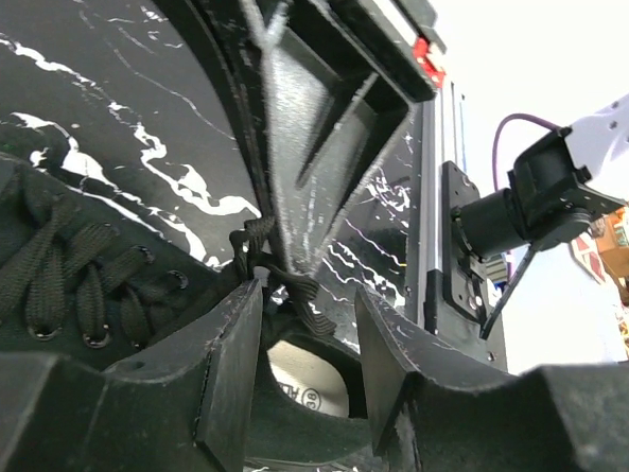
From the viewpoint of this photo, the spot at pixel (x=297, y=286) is 15 centimetres away.
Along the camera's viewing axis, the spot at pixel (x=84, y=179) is 21 centimetres out.
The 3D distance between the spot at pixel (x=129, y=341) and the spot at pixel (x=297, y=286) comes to 6 centimetres.
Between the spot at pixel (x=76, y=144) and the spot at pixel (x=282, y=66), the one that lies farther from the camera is the spot at pixel (x=76, y=144).
